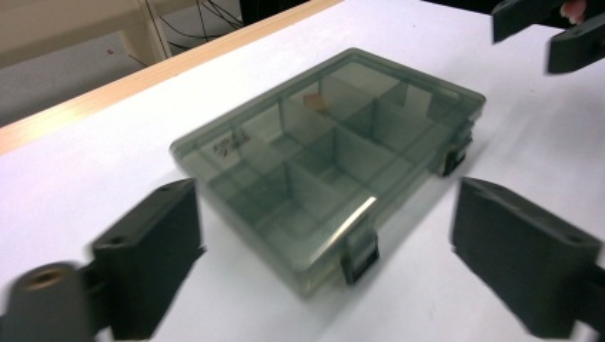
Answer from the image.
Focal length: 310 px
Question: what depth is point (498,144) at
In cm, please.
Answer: 26.7 cm.

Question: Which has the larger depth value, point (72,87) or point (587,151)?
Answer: Point (72,87).

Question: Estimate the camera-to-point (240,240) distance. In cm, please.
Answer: 21.1 cm.

